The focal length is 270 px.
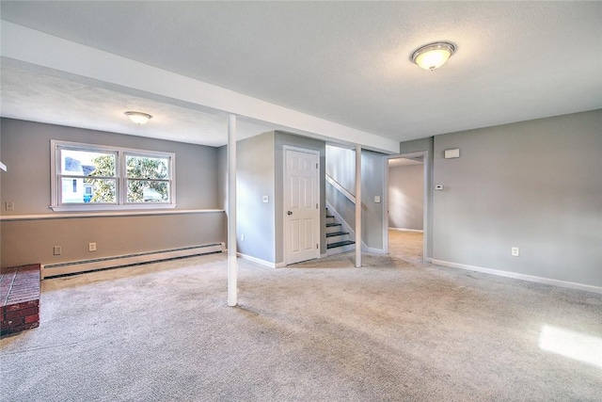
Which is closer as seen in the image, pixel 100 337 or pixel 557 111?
pixel 100 337

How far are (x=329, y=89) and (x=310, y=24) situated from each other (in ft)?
3.75

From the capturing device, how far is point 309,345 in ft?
7.39

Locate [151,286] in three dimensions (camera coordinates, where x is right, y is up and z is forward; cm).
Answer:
(-209, -120, 374)

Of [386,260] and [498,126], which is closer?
[498,126]

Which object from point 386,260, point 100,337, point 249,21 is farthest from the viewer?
point 386,260

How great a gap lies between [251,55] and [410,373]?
108 inches

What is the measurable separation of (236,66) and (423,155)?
4186 millimetres

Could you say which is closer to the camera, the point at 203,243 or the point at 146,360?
the point at 146,360

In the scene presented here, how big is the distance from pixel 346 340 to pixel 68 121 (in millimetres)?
5269

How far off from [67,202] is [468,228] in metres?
6.99

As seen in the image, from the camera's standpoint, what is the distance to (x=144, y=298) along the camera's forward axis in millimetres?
3283

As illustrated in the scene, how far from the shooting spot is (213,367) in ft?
6.46

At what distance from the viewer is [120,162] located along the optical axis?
5.14 metres

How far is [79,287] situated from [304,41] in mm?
4278

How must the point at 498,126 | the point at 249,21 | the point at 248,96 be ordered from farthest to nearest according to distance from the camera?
the point at 498,126
the point at 248,96
the point at 249,21

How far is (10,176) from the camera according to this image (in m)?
4.18

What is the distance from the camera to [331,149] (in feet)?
23.6

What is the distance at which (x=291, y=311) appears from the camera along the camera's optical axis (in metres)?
2.91

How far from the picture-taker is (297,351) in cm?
216

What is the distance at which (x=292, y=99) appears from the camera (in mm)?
3232

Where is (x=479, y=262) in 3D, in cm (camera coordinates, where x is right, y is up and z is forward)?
(301, -103, 450)

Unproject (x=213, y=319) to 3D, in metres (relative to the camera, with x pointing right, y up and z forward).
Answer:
(-0.90, -1.21, 2.73)
